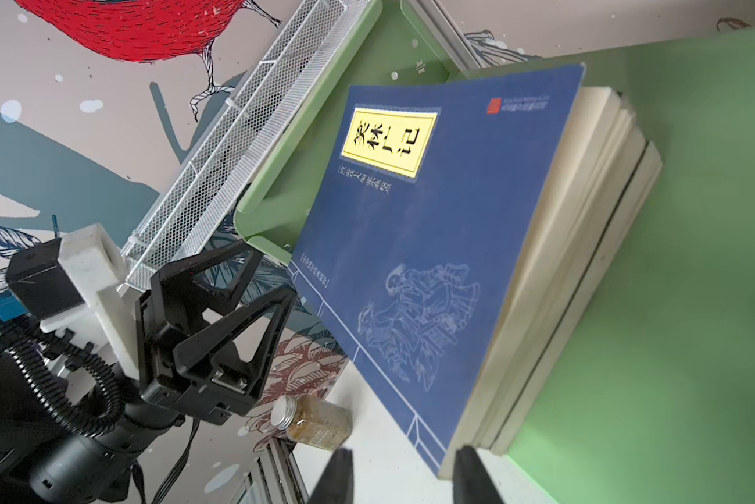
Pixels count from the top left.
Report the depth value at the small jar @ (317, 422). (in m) Roughly 0.572 m from the viewpoint.
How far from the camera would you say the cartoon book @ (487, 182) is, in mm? Depth: 150 mm.
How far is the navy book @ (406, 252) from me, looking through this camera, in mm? Somewhere near 178 mm.
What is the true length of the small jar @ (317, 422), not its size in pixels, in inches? That's around 4.8 in.
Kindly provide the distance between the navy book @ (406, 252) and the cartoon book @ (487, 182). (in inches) Straight line: 1.9 in.
